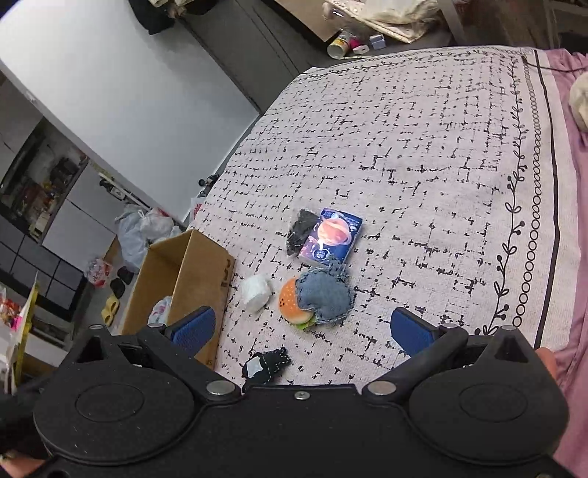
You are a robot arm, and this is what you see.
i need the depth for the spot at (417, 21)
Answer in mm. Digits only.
545

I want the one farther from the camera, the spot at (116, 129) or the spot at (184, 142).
spot at (184, 142)

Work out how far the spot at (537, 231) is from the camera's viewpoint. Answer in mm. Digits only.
202

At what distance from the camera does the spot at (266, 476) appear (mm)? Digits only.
32

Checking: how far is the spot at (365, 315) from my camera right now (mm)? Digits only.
266

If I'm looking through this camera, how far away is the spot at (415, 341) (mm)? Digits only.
100

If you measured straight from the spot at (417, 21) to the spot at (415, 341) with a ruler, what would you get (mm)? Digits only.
857

